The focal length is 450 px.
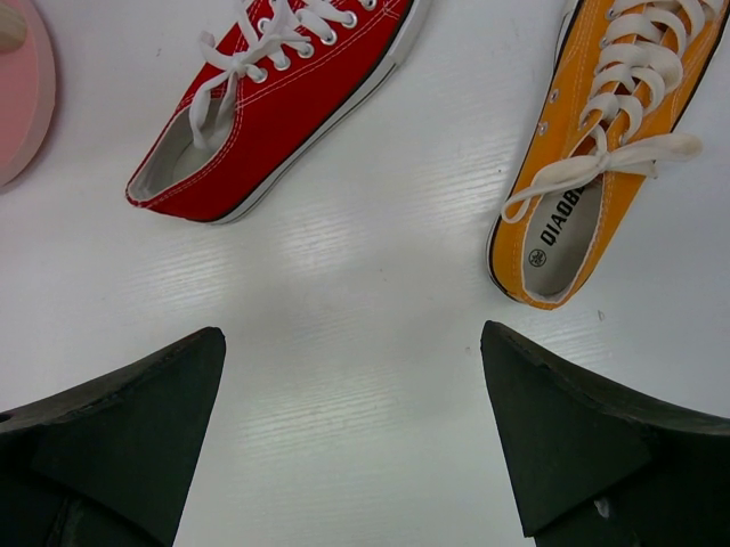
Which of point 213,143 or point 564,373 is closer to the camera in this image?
point 564,373

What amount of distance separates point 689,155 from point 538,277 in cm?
10.3

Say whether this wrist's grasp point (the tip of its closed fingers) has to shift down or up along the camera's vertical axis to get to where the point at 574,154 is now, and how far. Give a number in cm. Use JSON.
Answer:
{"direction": "up", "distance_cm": 8.4}

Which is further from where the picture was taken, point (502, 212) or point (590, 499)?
point (502, 212)

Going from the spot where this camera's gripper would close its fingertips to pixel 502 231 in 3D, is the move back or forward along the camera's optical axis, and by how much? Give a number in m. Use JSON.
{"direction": "forward", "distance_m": 0.108}

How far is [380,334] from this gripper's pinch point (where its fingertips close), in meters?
0.177

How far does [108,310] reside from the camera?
1.154 feet

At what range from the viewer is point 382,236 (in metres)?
0.317

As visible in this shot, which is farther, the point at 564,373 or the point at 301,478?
the point at 301,478

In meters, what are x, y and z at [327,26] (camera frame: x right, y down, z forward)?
(-0.023, -0.145, 0.259)

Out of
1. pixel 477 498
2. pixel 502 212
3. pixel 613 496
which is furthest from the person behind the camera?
pixel 477 498

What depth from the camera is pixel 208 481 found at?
0.353 m

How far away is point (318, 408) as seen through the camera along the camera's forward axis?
335mm

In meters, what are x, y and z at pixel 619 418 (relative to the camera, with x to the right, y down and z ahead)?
(0.040, 0.023, 0.071)

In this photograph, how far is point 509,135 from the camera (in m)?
0.299

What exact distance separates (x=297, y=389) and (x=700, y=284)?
28.5 cm

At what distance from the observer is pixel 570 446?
0.280 feet

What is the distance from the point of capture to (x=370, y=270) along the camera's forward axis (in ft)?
1.051

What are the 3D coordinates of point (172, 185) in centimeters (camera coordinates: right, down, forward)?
(-11.4, -5.4, 26.2)

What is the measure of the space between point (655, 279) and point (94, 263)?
0.408 metres

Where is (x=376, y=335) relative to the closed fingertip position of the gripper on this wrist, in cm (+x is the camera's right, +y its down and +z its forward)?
(1.2, 2.3, 17.5)

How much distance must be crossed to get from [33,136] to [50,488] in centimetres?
35.0

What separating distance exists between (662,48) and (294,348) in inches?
11.22

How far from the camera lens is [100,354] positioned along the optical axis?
356 millimetres

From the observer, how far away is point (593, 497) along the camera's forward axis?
7.7cm

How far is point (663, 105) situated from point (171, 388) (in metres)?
0.276

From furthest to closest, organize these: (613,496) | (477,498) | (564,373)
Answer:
1. (477,498)
2. (564,373)
3. (613,496)
